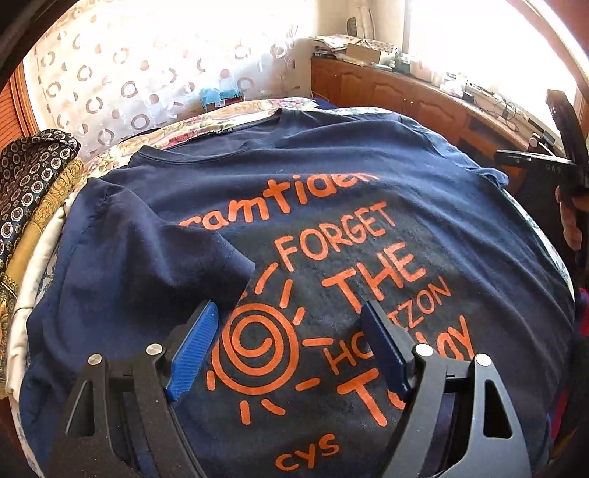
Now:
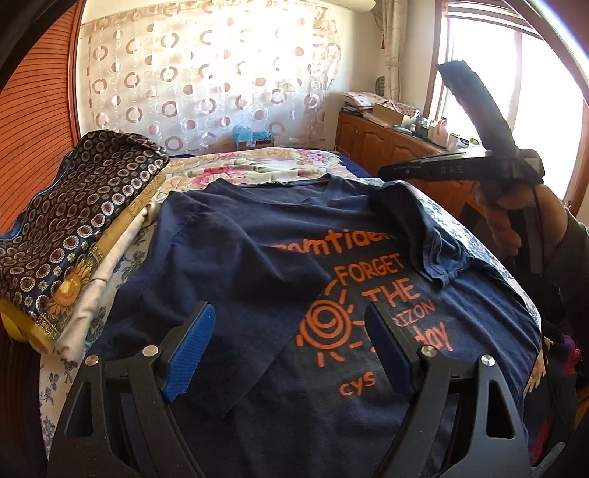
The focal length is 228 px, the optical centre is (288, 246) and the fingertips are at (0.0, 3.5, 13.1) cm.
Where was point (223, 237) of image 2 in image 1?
[116, 226]
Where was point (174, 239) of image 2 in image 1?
[79, 239]
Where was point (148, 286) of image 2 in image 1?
[49, 311]
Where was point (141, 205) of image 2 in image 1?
[51, 207]
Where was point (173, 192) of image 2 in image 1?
[90, 179]
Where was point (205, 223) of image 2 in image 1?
[110, 208]
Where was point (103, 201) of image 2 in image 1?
[3, 223]
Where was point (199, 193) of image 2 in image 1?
[119, 171]
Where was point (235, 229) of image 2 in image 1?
[132, 210]
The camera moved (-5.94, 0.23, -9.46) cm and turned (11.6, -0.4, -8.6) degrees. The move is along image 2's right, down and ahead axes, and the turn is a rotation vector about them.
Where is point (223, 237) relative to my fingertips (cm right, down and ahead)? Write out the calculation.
Match in image 1: (116, 226)
Lens distortion: too large to triangulate
Depth by eye ≈ 23.6 cm
Right of the camera ≈ -6.9 cm
Down from the camera ≈ -1.0 cm
From the fingertips = (right, down, depth) − fingertips = (-6.9, -1.0, 23.6) − (0.0, 3.5, 13.1) = (-6.9, -4.5, 10.5) cm
Between the fingers? no
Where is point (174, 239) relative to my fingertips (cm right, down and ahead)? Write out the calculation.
Match in image 1: (79, 239)
Lens distortion: too large to triangulate
Depth by eye ≈ 23.9 cm
Right of the camera ≈ -13.2 cm
Down from the camera ≈ -0.9 cm
From the fingertips = (right, down, depth) − fingertips = (-13.2, -0.9, 23.9) − (0.0, 3.5, 13.1) = (-13.2, -4.4, 10.8) cm
Between the fingers? no
